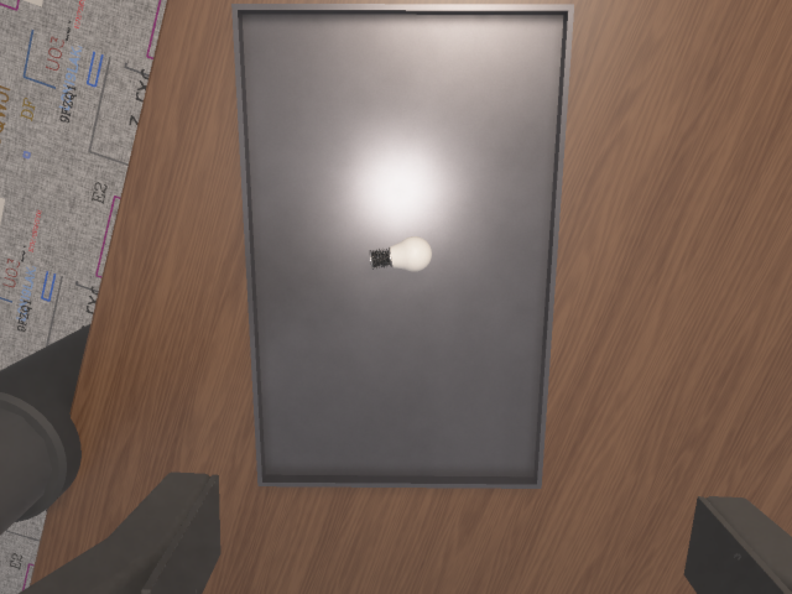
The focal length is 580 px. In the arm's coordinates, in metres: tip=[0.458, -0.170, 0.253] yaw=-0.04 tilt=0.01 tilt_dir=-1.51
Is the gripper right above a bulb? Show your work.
Bulb: pixel (404, 255)
Where the gripper would land: (418, 278)
Gap right in the image ≈ -0.009 m
Gap up in the image ≈ 0.016 m
Image right, in the arm's axes = (cos(yaw), sin(yaw)) = (cos(-0.04), sin(-0.04)) = (0.999, -0.040)
Image up, in the arm's axes = (-sin(yaw), cos(yaw)) = (0.040, 0.999)
Move = gap right · image right + gap up · image up = -0.009 · (0.999, -0.040) + 0.016 · (0.040, 0.999) = (-0.008, 0.016) m
Target = tip + move = (0.458, -0.170) + (-0.008, 0.016) = (0.450, -0.154) m
Length of the move = √((-0.008)² + 0.016²) = 0.018 m
Lined up (within 0.02 m)? 0.018 < 0.02, so yes
